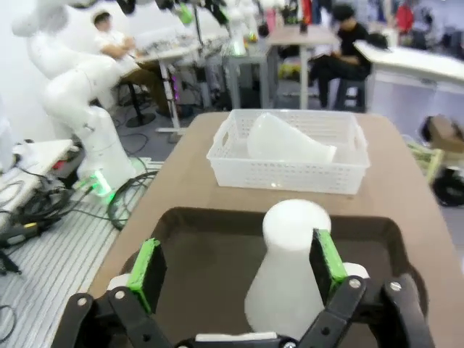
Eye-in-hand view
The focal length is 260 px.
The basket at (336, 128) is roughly 288 mm across.
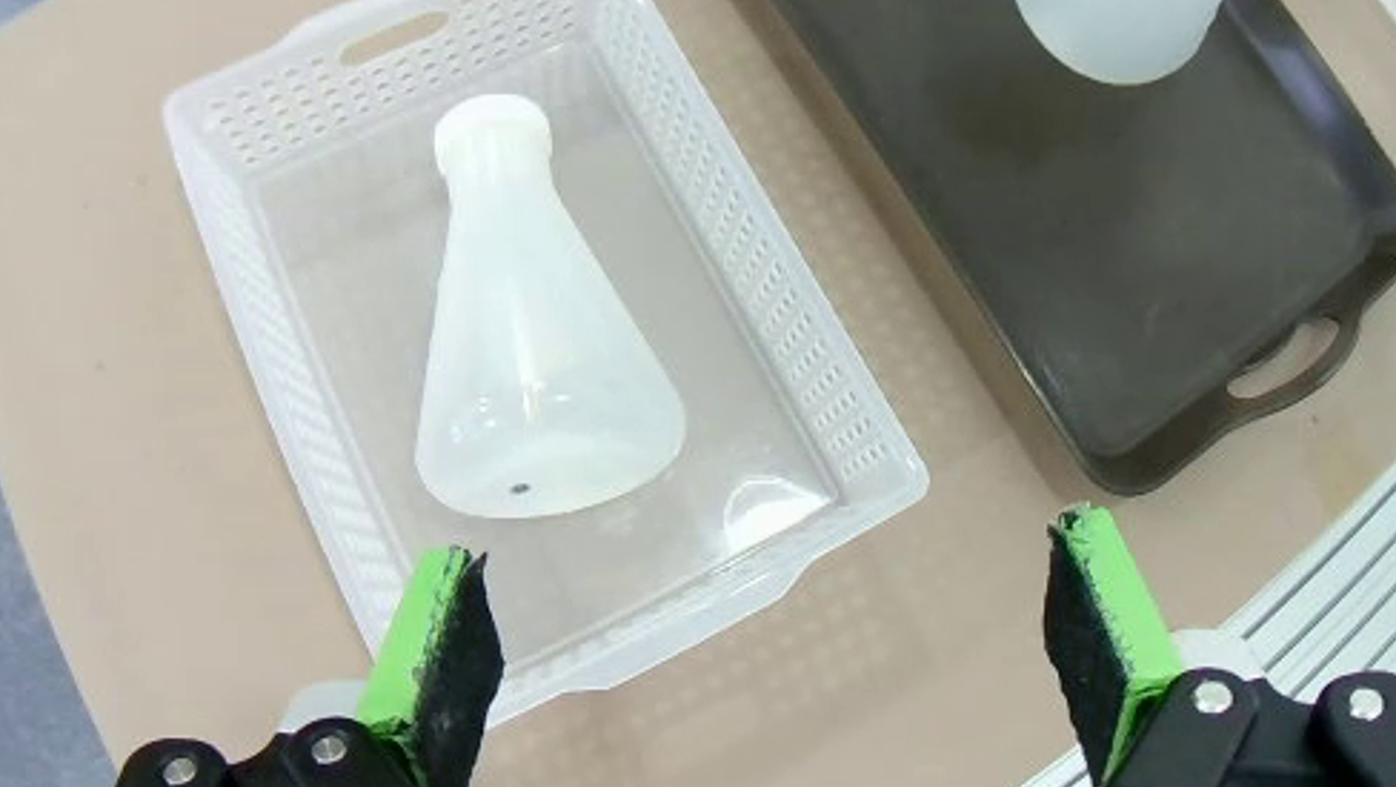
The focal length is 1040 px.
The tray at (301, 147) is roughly 211 mm across.
